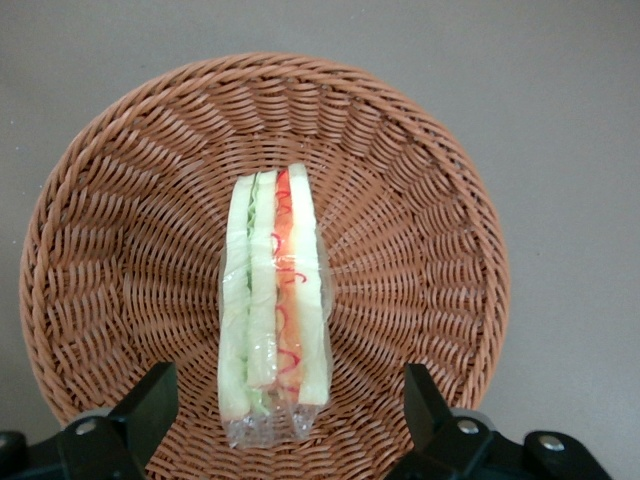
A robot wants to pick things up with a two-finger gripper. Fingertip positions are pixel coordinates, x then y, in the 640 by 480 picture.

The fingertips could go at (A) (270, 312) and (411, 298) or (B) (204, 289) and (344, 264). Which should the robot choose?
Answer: B

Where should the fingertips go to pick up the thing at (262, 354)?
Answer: [[201, 284], [349, 274]]

